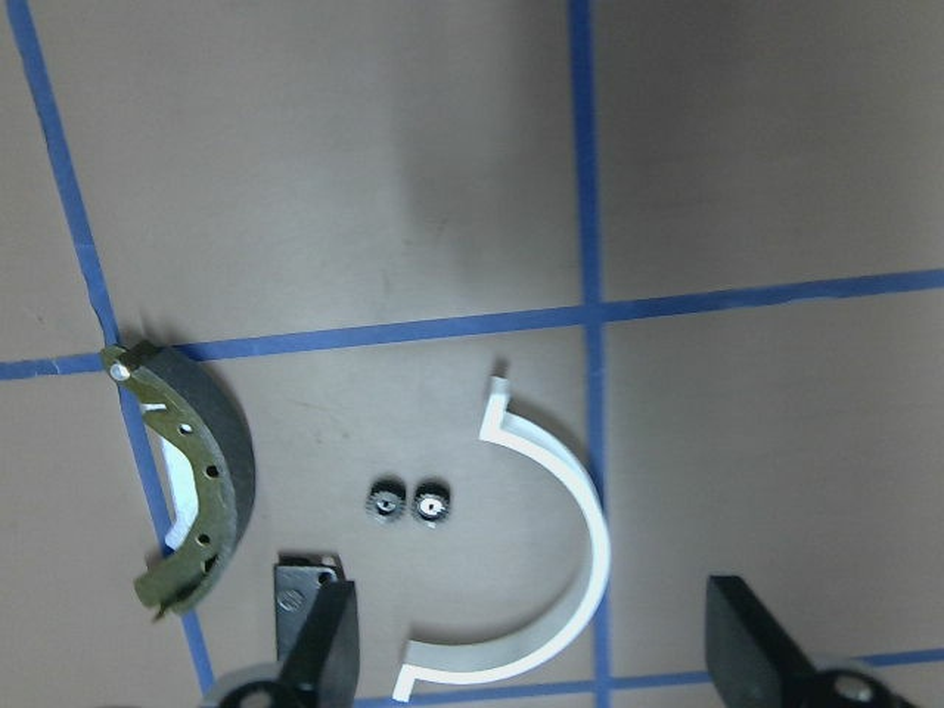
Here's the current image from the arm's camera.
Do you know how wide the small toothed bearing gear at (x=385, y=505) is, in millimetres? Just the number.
21
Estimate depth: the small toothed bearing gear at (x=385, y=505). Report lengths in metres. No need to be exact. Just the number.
0.37
